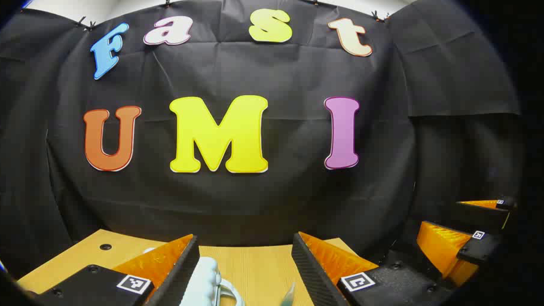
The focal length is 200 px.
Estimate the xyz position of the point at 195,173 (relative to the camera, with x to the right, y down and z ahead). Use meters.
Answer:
(-0.249, 0.075, 0.578)

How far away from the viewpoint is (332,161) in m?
0.643

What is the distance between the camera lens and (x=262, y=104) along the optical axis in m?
0.605

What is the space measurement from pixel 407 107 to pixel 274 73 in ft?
1.960

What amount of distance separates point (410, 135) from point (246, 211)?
762 mm

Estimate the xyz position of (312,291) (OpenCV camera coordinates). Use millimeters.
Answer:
(28, 93, 83)

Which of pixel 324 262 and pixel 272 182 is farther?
pixel 272 182

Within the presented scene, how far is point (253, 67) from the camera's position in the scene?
0.604 metres

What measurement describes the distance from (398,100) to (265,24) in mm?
661

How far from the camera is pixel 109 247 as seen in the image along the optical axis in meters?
0.426

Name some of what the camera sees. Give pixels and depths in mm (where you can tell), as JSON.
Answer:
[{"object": "small pale blue suitcase", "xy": [202, 302]}, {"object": "teal tube", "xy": [288, 297]}, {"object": "wooden table", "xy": [256, 272], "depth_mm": 477}]

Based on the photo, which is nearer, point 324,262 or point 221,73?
point 324,262

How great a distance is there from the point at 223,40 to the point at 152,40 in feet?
1.026

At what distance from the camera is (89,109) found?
1.623 ft

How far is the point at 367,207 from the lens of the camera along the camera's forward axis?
67.6cm

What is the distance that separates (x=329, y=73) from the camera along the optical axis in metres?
0.650

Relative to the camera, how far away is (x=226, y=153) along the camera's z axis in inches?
23.27
